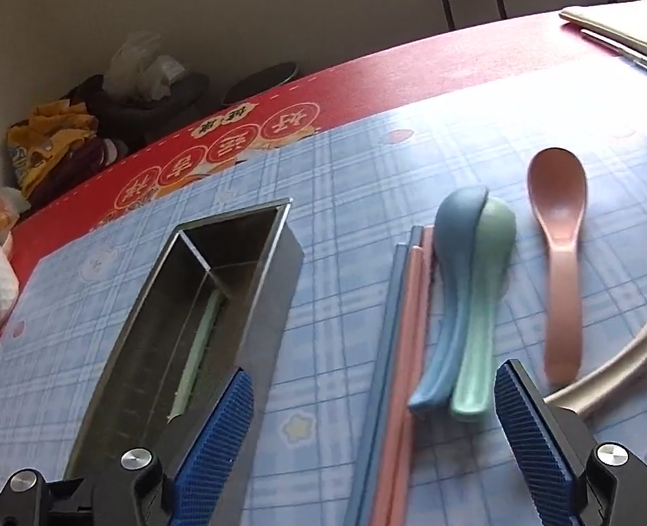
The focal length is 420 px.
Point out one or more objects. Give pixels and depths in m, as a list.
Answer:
- pink spoon (560, 252): 0.178 m
- pen (626, 52): 0.313 m
- metal utensil box (214, 307): 0.270 m
- blue spoon (450, 280): 0.205 m
- green spoon (488, 307): 0.190 m

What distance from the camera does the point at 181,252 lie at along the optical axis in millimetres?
286

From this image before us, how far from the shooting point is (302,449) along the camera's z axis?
0.183 metres

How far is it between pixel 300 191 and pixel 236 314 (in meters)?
0.121

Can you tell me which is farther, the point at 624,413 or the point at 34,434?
the point at 34,434

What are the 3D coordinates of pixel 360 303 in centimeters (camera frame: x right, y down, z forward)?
(2.0, 2.2, 23.3)

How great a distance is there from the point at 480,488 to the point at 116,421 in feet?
0.624

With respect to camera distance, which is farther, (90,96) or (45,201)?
(90,96)

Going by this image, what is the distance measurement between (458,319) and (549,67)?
1.040 ft

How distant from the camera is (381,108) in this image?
396 mm

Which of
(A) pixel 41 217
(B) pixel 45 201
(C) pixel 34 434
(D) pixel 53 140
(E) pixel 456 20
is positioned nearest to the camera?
(C) pixel 34 434

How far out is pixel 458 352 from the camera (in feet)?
0.578

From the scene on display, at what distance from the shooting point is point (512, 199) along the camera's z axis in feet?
0.795

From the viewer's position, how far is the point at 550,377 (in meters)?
0.154

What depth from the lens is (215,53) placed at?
115.5 cm

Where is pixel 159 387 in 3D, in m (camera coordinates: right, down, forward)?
(-0.104, 0.077, 0.243)

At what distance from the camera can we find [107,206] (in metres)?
0.513

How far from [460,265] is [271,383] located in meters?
0.115
